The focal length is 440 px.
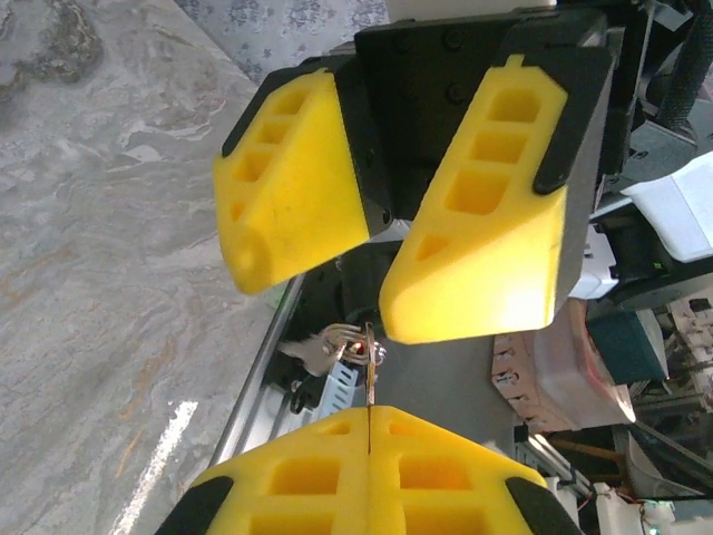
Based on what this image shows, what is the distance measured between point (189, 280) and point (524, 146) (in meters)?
0.389

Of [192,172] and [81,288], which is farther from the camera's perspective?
[192,172]

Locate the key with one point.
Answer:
[369, 359]

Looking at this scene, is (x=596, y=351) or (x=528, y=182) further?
(x=596, y=351)

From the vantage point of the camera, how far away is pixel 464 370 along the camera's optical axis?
73.3 cm

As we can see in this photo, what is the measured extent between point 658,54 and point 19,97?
17.98 inches

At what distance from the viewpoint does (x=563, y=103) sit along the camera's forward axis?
0.087m

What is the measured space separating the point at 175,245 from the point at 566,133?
1.329 feet

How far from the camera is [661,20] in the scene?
16.7 centimetres

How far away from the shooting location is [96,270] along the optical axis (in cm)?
36.0

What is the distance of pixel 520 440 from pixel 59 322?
0.736 m

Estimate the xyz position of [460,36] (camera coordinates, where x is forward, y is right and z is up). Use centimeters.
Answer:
(11.8, 2.7, 6.3)

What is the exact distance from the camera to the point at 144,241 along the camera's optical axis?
1.315 ft

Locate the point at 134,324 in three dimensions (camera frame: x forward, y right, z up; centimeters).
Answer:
(36.7, -19.2, -4.8)

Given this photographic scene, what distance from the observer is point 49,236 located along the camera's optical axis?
1.128 ft

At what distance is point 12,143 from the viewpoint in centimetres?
34.9

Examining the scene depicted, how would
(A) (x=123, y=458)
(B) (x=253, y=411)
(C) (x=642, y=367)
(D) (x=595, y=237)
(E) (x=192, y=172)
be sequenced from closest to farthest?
(A) (x=123, y=458), (D) (x=595, y=237), (B) (x=253, y=411), (E) (x=192, y=172), (C) (x=642, y=367)

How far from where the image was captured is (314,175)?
0.122 m
